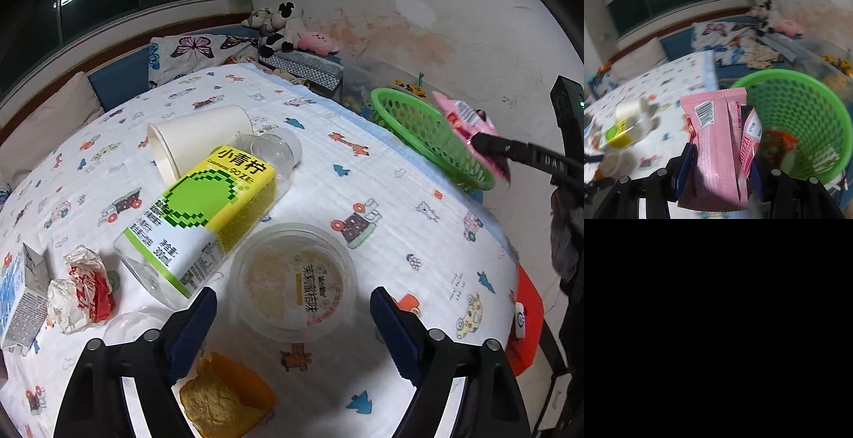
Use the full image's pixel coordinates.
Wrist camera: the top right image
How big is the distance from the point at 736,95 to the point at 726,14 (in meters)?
1.56

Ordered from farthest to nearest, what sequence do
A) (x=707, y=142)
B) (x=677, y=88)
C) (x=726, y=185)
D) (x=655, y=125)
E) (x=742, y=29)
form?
(x=742, y=29) > (x=677, y=88) > (x=655, y=125) > (x=707, y=142) > (x=726, y=185)

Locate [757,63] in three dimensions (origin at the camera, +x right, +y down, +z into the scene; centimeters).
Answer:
(28.8, -33.7, 91.2)

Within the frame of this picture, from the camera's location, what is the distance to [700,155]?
0.10m

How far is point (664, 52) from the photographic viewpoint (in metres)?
1.13

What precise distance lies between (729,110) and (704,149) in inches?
1.72

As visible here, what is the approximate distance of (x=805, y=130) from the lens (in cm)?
32.5

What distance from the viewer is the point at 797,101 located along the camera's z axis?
0.32 m

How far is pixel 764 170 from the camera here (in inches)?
3.04

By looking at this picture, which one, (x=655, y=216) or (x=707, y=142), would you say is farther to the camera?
(x=707, y=142)

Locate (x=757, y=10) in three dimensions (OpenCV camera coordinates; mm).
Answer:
(371, -956, 991)

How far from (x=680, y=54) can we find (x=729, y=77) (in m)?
0.61

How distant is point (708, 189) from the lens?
0.09m

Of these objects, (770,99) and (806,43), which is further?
(806,43)

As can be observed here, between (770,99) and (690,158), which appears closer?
(690,158)

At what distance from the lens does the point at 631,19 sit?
4.601 feet

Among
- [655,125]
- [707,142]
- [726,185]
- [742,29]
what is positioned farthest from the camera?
[742,29]

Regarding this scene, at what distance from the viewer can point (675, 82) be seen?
39.7cm

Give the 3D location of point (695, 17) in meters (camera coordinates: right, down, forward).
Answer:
(-0.277, -1.106, 1.298)

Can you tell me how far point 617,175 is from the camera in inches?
7.46

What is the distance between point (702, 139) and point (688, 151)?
18mm

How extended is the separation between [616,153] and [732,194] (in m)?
0.28

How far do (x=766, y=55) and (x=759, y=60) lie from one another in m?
0.08
